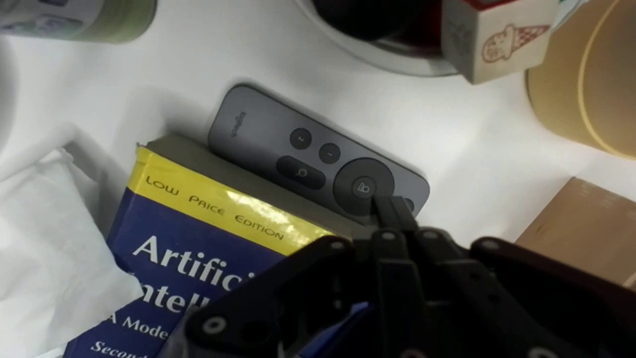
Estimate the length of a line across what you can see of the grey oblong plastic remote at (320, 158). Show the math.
Physical span ≈ 4.5 cm
Edges: (301, 195), (335, 130)
Span in pixels = √((335 − 301)² + (195 − 130)²) = 73 px
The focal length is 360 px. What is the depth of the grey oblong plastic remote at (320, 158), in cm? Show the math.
Distance = focal length × physical span / span in pixels = 360 × 4.5 / 73 = 22.2 cm
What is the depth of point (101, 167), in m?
0.223
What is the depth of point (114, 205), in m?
0.231
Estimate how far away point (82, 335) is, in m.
0.211
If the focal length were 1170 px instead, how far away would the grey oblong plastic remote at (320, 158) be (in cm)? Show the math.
Distance = focal length × physical span / span in pixels = 1170 × 4.5 / 73 = 72.1 cm
